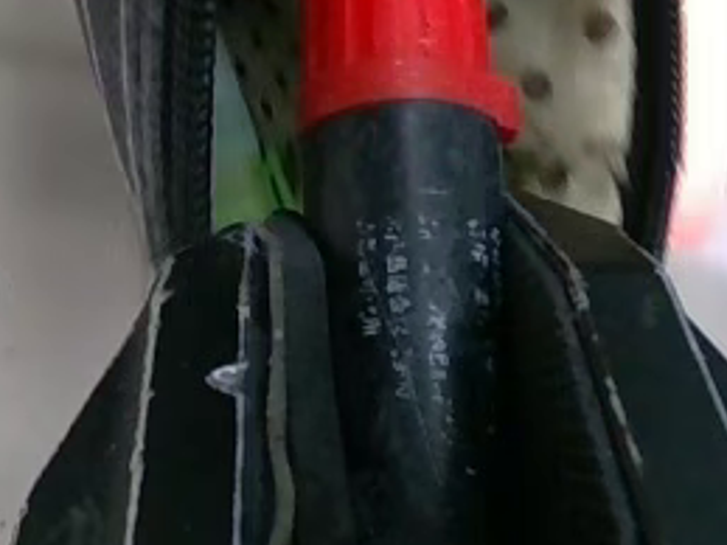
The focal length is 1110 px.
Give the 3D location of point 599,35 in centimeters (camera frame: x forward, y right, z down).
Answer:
(10.7, 2.3, -2.3)

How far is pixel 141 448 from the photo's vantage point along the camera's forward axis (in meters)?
0.065

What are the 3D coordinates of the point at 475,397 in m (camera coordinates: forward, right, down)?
(0.080, 0.008, 0.009)

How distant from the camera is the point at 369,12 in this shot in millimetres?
89

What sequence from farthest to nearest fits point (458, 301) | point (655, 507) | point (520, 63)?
point (520, 63)
point (458, 301)
point (655, 507)

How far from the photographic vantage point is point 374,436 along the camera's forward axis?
0.078m

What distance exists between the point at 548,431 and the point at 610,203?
0.144ft

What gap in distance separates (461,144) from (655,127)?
29 mm

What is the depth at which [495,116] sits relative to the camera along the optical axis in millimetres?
91

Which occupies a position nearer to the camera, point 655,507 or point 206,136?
point 655,507

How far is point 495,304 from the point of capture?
8.5 centimetres

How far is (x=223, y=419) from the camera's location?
2.67 inches

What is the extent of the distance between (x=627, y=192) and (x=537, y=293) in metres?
0.035

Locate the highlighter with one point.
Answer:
[242,175]

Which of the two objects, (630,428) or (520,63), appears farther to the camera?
(520,63)

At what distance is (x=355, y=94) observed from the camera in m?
0.088

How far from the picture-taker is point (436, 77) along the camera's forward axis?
88 millimetres

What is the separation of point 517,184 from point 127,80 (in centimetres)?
4.1
